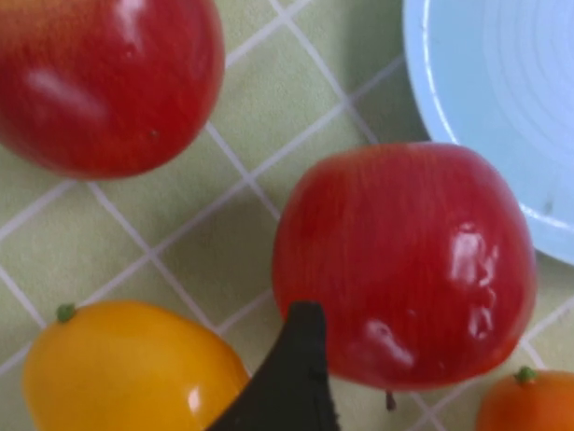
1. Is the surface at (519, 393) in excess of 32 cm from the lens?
no
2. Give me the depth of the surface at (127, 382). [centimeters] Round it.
16
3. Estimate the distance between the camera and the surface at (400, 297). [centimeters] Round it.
14
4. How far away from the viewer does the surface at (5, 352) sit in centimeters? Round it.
22
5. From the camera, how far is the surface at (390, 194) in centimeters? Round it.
15
